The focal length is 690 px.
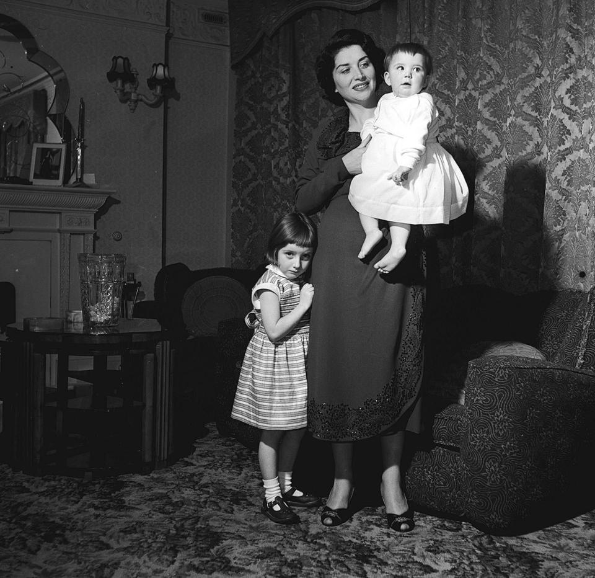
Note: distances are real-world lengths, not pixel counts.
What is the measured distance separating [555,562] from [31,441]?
196 centimetres

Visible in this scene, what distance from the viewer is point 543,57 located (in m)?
3.02

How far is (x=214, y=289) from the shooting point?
4070 millimetres

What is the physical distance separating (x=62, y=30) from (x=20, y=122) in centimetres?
72

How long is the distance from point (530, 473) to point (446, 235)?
1477mm

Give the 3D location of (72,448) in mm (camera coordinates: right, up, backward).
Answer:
(-970, -687, -2994)

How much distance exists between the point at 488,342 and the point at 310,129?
251 centimetres

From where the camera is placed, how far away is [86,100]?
4969 millimetres

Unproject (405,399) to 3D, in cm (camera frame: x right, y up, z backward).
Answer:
(33, -34, -213)

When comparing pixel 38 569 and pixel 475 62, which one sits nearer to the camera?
pixel 38 569

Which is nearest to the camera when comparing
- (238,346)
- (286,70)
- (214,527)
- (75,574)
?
(75,574)

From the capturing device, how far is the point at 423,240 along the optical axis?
221 centimetres

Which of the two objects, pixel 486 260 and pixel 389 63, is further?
pixel 486 260

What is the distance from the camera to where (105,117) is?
5.05 metres

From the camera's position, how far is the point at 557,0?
9.66 ft

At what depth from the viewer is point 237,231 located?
17.9 feet

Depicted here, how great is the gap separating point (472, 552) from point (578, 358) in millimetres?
806

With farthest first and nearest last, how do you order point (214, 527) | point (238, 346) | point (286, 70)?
point (286, 70) → point (238, 346) → point (214, 527)

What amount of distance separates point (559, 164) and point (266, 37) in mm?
2839

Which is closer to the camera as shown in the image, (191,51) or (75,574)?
(75,574)

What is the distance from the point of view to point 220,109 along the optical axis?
222 inches

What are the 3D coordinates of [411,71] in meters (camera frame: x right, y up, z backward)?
(0.33, 0.62, -1.99)

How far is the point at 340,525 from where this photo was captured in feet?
7.43
